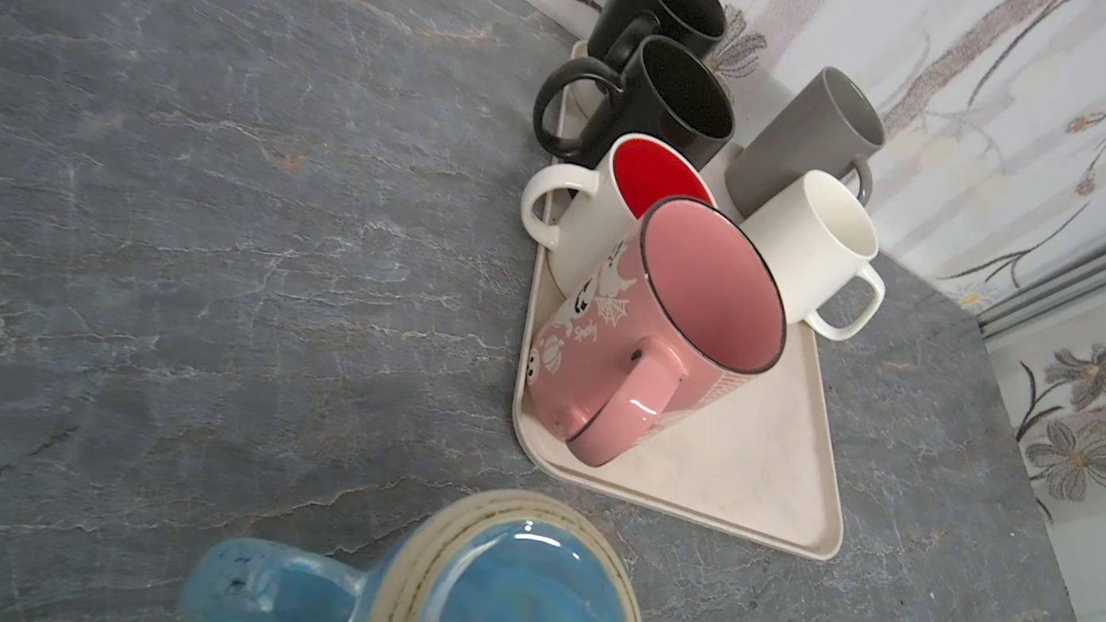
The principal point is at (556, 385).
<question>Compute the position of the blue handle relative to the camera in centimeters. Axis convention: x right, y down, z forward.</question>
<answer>(-7.6, 4.9, 13.1)</answer>
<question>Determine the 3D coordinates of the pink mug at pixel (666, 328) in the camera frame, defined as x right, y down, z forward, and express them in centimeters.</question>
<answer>(3.6, -2.1, 21.2)</answer>
